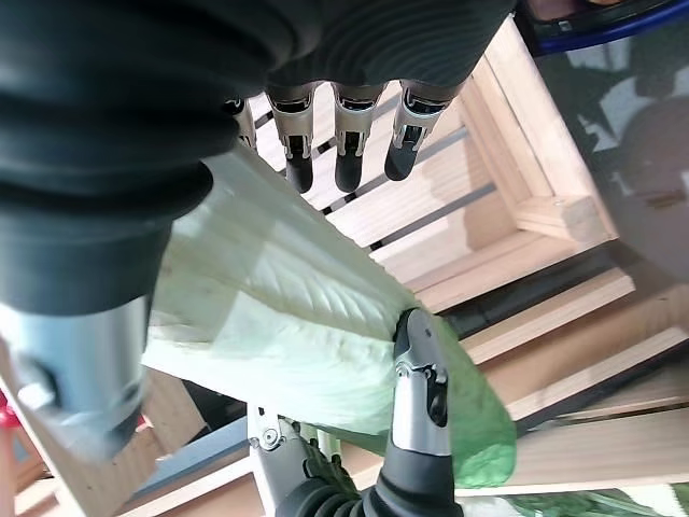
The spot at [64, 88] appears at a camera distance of 4 cm.
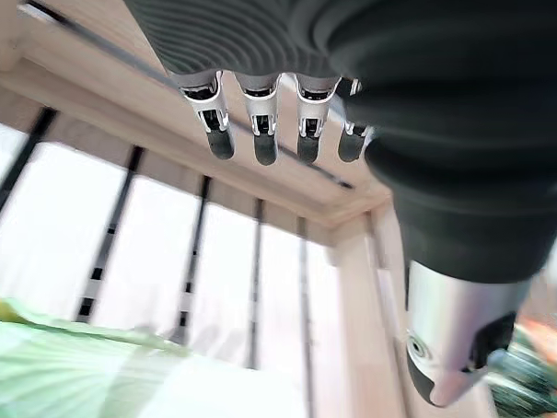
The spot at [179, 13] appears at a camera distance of 7 cm.
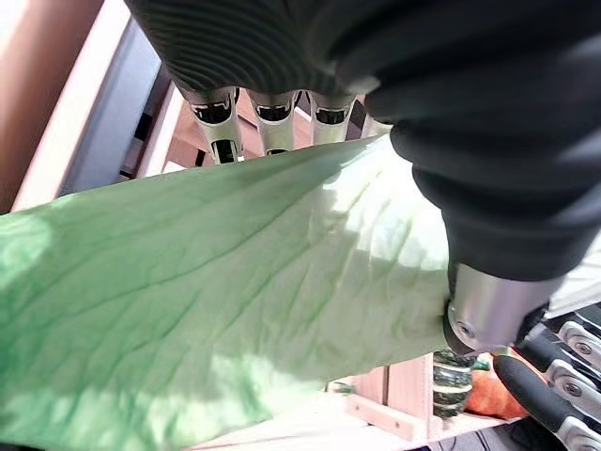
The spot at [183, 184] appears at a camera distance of 13 cm.
